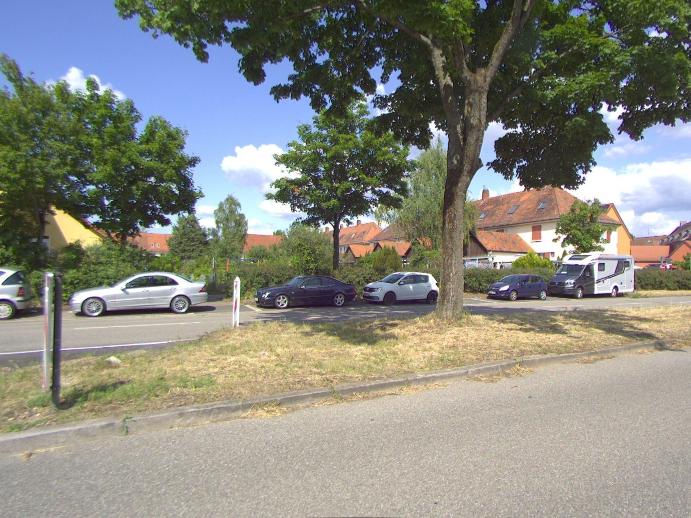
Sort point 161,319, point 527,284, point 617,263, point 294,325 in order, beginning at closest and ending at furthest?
point 294,325
point 161,319
point 527,284
point 617,263

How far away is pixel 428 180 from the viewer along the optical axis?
126 ft

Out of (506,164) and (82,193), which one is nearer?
(506,164)

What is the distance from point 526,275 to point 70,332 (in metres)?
22.8

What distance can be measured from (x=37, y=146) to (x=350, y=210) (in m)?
15.6

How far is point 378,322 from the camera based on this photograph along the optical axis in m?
8.89

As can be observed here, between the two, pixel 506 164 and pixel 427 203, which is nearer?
pixel 506 164

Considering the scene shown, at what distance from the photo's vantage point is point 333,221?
2336 cm

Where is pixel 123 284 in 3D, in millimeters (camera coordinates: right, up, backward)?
(-7697, -849, -15047)

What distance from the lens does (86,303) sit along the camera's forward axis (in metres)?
14.5

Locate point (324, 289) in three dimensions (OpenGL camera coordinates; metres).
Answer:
(-0.91, -1.26, -18.70)

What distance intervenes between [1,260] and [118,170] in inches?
198

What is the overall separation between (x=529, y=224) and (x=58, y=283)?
40.2 metres

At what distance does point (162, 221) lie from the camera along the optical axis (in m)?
19.6

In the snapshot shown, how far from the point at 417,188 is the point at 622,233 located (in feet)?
138

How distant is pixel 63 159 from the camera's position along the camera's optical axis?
16599 millimetres

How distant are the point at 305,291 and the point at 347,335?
10952mm

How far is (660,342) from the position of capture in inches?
322

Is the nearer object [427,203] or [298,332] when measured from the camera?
[298,332]

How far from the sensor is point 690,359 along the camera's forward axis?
6566mm

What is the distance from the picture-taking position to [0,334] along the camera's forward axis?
29.7 ft

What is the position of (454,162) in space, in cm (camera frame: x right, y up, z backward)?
(226, 190, -873)

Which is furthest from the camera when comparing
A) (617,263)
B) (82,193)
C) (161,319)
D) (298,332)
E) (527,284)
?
(617,263)
